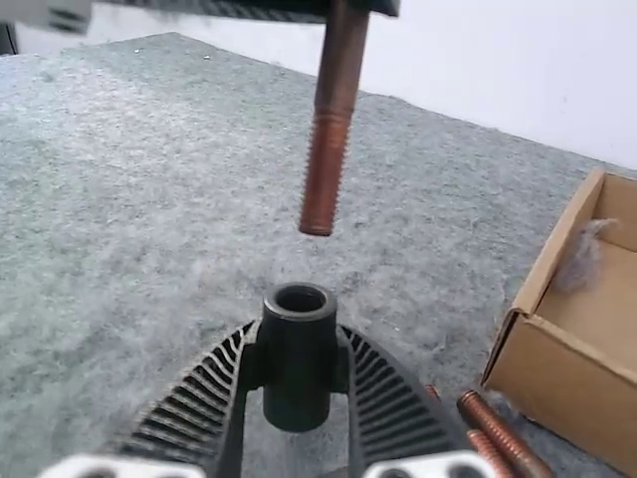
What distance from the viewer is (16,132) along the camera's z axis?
389mm

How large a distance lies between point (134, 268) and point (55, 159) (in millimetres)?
161

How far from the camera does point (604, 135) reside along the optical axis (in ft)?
1.34

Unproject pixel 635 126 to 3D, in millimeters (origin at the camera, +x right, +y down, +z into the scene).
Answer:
(278, -94, 391)

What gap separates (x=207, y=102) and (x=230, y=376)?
41.0cm

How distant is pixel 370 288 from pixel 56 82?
442mm

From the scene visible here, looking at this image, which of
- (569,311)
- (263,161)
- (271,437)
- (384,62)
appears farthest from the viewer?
(384,62)

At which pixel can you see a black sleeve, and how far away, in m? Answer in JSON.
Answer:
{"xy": [297, 353], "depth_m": 0.118}

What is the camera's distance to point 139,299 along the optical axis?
9.17 inches

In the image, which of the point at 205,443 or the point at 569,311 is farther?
the point at 569,311

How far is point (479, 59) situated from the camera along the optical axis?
443mm

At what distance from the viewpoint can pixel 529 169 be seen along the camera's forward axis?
383 millimetres

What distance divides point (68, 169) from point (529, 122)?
41.0cm

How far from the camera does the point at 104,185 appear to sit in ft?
1.06

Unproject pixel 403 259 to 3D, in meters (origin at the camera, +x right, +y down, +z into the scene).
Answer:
(0.056, 0.015, 0.285)

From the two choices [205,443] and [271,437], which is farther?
[271,437]

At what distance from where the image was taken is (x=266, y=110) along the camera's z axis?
18.08 inches

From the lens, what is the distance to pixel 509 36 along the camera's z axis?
0.42 meters
